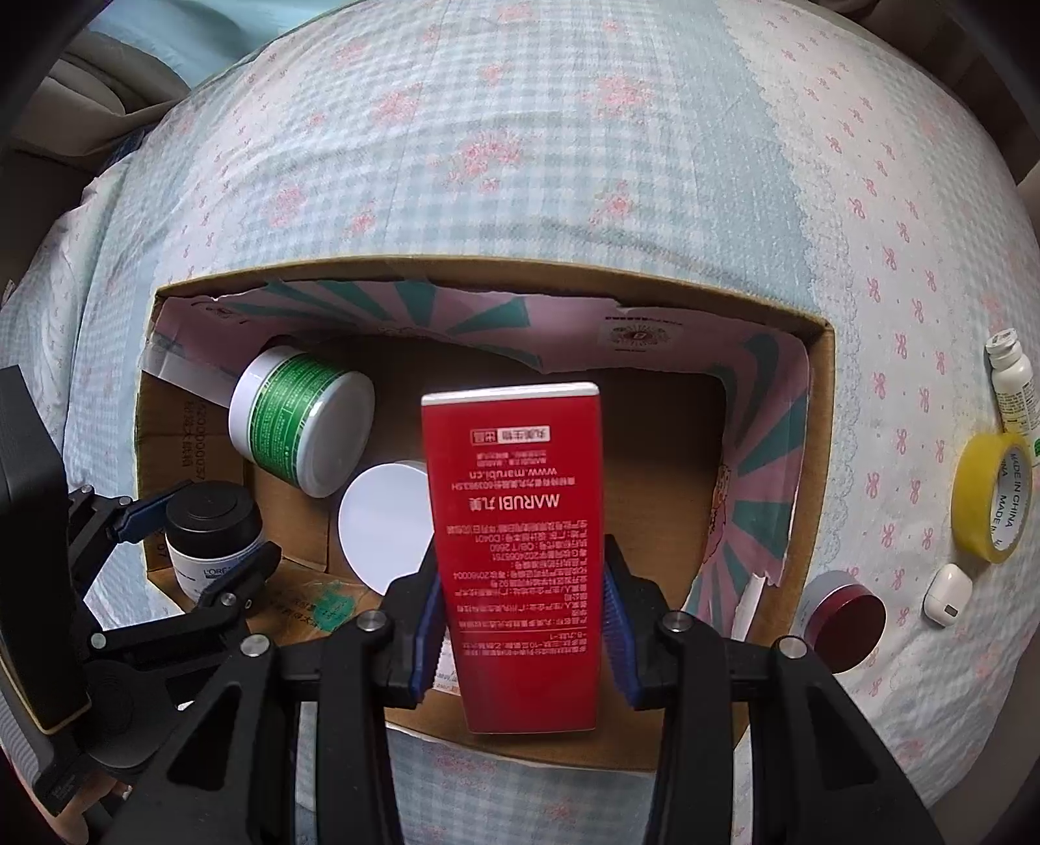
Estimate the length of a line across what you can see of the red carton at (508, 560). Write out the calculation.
True size ≈ 4.0 cm
Edges: (438, 564), (602, 555)
Size in pixels = √((602 - 438)² + (564 - 555)²) = 164 px
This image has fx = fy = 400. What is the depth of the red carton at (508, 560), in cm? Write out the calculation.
Distance from the camera = focal length · true size / size in pixels = 400 · 4.0 / 164 = 9.8 cm
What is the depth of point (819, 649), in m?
0.15
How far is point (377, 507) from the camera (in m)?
0.18
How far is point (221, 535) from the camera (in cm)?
13.3
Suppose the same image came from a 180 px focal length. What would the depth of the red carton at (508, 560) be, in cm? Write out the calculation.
Distance from the camera = focal length · true size / size in pixels = 180 · 4.0 / 164 = 4.4 cm
